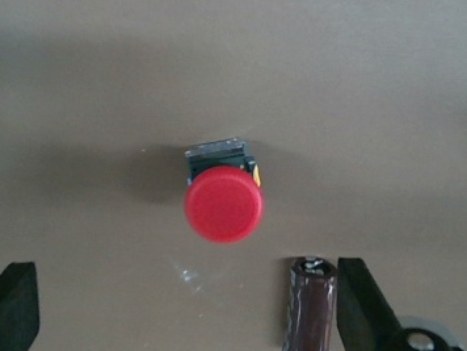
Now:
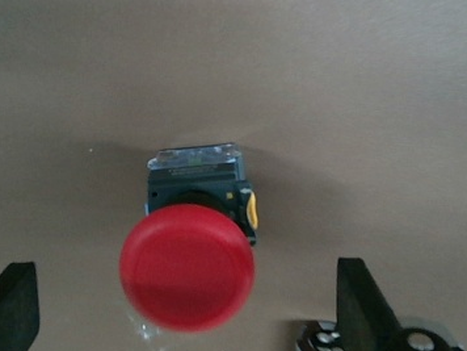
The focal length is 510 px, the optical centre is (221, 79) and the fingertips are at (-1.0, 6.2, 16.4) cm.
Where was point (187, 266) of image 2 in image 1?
[224, 200]
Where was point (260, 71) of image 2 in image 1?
[253, 88]
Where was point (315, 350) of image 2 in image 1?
[303, 271]
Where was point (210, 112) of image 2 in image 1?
[222, 118]
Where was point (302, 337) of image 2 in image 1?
[294, 265]
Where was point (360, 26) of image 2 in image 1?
[315, 55]
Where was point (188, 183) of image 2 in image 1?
[214, 160]
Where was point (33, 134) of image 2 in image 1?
[103, 142]
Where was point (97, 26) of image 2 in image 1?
[143, 67]
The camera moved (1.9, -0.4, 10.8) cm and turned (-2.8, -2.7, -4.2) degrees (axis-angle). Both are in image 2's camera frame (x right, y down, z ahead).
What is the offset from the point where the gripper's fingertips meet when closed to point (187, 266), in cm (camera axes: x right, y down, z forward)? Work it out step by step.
In image 1: (224, 200)
Lens distortion: small
Corrected for the turn = (224, 200) rotated by (2.8, 2.7, 4.2) degrees = (240, 175)
Disparity in y = 175 - 266 = -91 px
Pixels from centre = 175 - 79 = 96 px
Depth = (focal length · move down - pixels from centre · move ahead) / disparity = (510 · (-0.4) - 96 · 10.8) / (-91) = (-204 - 1036.8) / (-91) = -1240.8 / (-91) = 13.6 cm
Right of the camera = (x - centre x) · depth / focal length = (187 - 221) · 13.6 / 510 = -0.9 cm
Down from the camera = (y - centre y) · depth / focal length = (266 - 79) · 13.6 / 510 = 5.0 cm
From the fingertips = (right, down, depth) - fingertips = (-0.9, 5.0, 13.6) - (-1.0, 6.2, 16.4) = (0.1, -1.2, -2.8) cm
Between the fingers? maybe
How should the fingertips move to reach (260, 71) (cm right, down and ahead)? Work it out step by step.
In image 1: (253, 88)
Lens distortion: small
Corrected for the turn = (253, 88) rotated by (2.8, 2.7, 4.2) degrees = (277, 66)
Disparity in x = 277 - 260 = 17 px
Pixels from centre = 277 - 221 = 56 px
Depth = (focal length · move right - pixels from centre · move ahead) / disparity = (510 · 1.9 - 56 · 10.8) / 17 = (969 - 604.8) / 17 = 364.2 / 17 = 21.4 cm
Right of the camera = (x - centre x) · depth / focal length = (260 - 221) · 21.4 / 510 = 1.6 cm
Down from the camera = (y - centre y) · depth / focal length = (71 - 79) · 21.4 / 510 = -0.3 cm
From the fingertips = (right, down, depth) - fingertips = (1.6, -0.3, 21.4) - (-1.0, 6.2, 16.4) = (2.6, -6.5, 5.0) cm
Between the fingers? no
